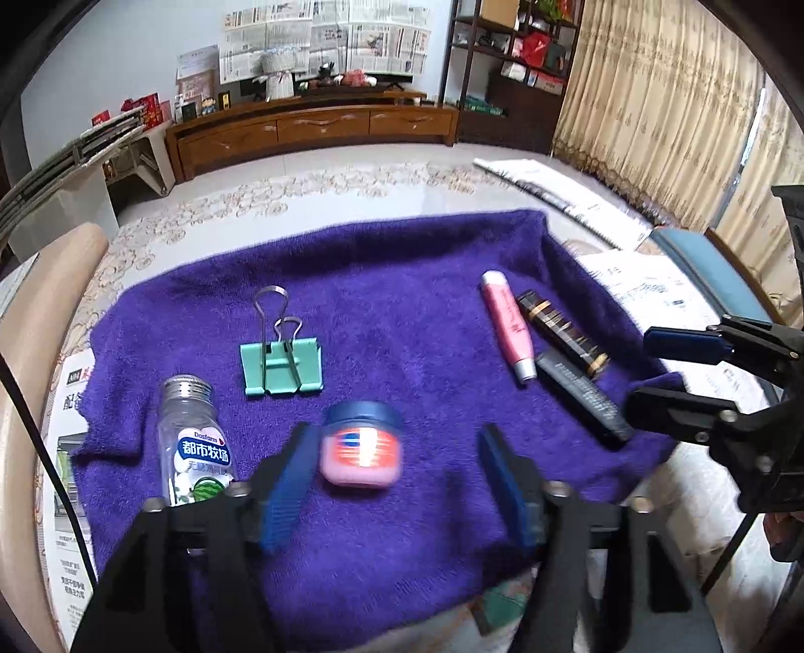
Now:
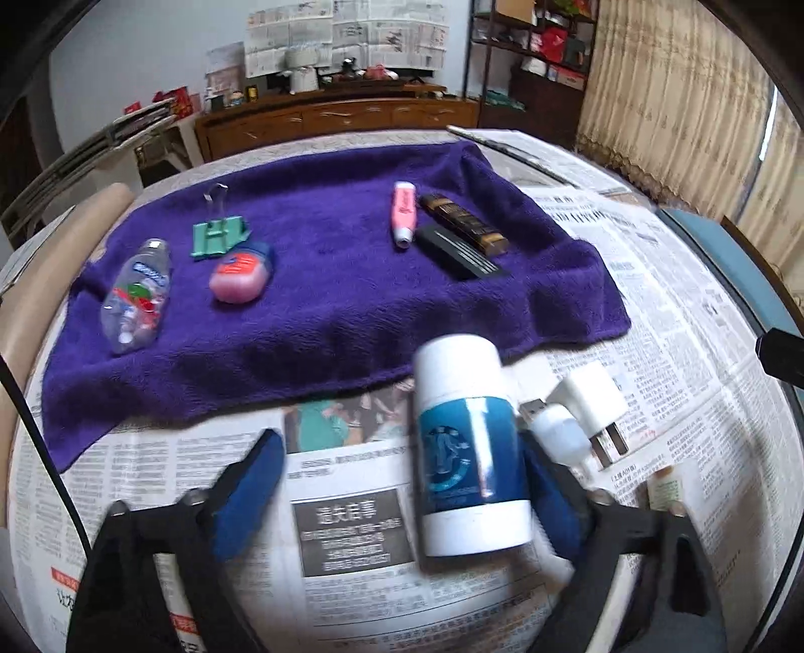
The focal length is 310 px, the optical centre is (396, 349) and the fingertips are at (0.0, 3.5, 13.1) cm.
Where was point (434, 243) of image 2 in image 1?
[553, 377]
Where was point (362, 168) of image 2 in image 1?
[436, 244]
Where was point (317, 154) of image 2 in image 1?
[380, 223]
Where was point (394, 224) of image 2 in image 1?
[509, 349]
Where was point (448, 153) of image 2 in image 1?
[524, 226]
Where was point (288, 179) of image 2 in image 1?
[343, 256]
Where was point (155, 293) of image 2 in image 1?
[228, 489]
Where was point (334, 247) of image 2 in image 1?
[448, 386]
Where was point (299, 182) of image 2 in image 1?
[355, 258]
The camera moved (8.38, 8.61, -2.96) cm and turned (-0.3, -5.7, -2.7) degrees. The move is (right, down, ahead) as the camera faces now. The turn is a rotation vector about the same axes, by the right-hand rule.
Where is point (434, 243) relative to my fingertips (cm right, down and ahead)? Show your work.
In image 1: (553, 377)
Lens distortion: too large to triangulate
Depth ≈ 17.9 cm
Right of the camera ≈ 2.3 cm
Down from the camera ≈ -6.4 cm
From the fingertips = (right, down, depth) - fingertips = (2.3, -6.4, 17.9) - (0.0, 3.5, 13.1) = (2.3, -9.9, 4.8) cm
Would closing now pinch that exact spot? no
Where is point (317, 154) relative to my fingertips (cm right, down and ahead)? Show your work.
In image 1: (380, 223)
Lens distortion: too large to triangulate
Depth ≈ 23.0 cm
Right of the camera ≈ -7.0 cm
Down from the camera ≈ -17.4 cm
From the fingertips = (right, down, depth) - fingertips = (-7.0, -17.4, 23.0) - (0.0, 3.5, 13.1) = (-7.0, -20.9, 9.9) cm
Would closing now pinch that exact spot? no
